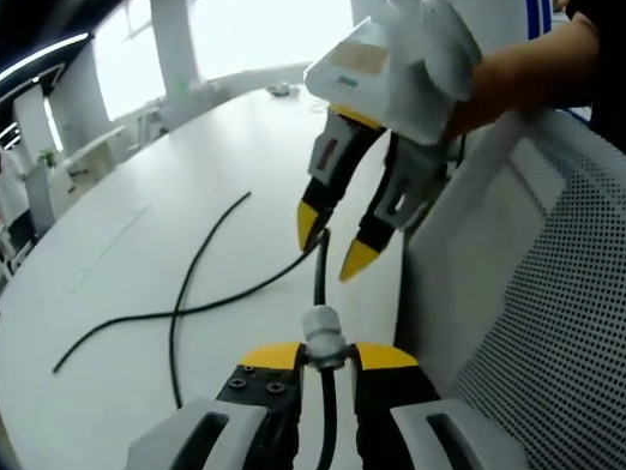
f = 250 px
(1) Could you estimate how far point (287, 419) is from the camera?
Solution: Its depth is about 6 cm.
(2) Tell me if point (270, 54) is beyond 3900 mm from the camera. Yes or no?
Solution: no
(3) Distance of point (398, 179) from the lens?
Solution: Looks like 15 cm.
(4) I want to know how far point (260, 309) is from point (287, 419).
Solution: Roughly 24 cm.
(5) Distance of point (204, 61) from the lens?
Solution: Looks like 198 cm.
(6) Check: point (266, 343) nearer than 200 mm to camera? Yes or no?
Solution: no
